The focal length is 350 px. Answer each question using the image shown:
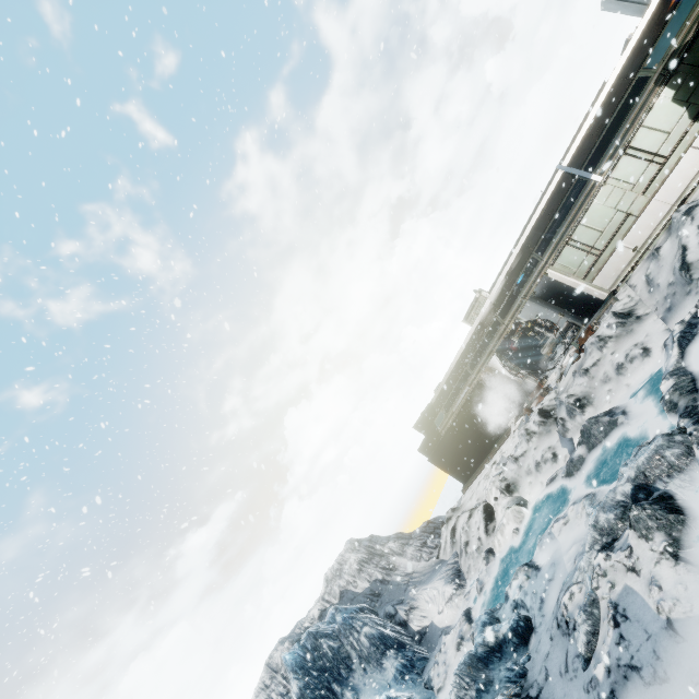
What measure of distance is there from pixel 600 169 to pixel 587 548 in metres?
14.2

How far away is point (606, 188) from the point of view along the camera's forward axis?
547 inches

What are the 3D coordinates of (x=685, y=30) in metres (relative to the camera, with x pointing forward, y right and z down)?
(11.80, 11.34, -10.79)

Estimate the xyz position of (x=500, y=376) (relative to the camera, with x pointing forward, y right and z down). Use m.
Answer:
(18.73, 8.11, 1.43)

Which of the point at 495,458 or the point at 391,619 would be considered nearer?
the point at 391,619

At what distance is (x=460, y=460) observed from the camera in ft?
73.7

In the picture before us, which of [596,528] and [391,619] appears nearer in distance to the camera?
[596,528]

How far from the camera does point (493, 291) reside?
20.5m

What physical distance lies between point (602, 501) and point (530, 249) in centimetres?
1348

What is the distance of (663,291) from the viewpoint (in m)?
11.6

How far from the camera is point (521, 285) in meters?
25.2

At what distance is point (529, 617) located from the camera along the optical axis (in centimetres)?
930

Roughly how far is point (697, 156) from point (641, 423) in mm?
10125

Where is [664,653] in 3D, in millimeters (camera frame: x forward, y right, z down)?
(5434, 4899, 4729)

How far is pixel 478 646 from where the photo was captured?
9.41 metres

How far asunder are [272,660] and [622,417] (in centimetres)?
2302

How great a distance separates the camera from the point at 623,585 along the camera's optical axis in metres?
6.73

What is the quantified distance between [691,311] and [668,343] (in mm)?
1023

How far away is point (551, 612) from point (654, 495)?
3965 millimetres

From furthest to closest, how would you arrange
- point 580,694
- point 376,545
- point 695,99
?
point 376,545, point 695,99, point 580,694

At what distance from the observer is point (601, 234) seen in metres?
14.5

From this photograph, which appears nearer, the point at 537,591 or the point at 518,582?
the point at 537,591

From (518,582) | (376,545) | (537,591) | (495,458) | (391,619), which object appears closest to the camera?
(537,591)
